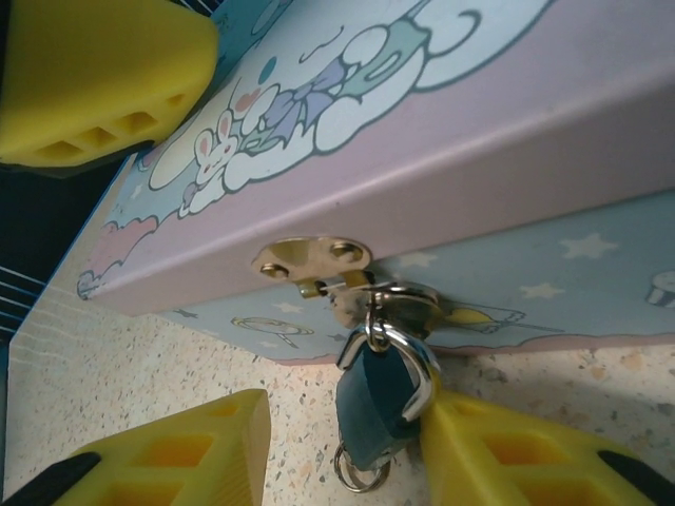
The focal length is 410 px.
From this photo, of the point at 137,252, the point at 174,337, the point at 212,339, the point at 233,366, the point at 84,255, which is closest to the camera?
the point at 137,252

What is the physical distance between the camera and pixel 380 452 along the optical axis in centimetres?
8.9

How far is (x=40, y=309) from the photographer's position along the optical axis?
1.549ft

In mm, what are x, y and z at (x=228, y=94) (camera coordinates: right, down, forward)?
(-26, -39, 97)

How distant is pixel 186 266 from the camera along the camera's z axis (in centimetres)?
7.9

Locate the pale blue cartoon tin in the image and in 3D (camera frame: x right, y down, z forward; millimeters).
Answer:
[506, 137], at (17, -12, 42)

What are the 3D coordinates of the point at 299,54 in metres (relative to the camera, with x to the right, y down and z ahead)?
(-0.008, -0.040, 0.081)

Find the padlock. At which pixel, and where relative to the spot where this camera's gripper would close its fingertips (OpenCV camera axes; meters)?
[382, 406], offset (0.007, -0.004, -0.010)

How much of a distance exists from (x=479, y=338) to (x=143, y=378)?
19.6cm

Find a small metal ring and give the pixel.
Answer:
(357, 470)

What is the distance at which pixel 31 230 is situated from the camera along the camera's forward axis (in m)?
0.547

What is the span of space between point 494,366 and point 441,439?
35 millimetres

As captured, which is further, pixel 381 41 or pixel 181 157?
pixel 181 157

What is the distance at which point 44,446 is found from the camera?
10.78 inches

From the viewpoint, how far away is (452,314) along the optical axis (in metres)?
0.086

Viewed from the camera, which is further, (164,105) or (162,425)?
(164,105)

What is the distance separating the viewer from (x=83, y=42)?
0.098 m

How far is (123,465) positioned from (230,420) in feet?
0.062

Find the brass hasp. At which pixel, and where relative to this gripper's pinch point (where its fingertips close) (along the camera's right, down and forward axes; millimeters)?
[316, 264], offset (-5, -33, -25)

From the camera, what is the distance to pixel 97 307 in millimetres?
338
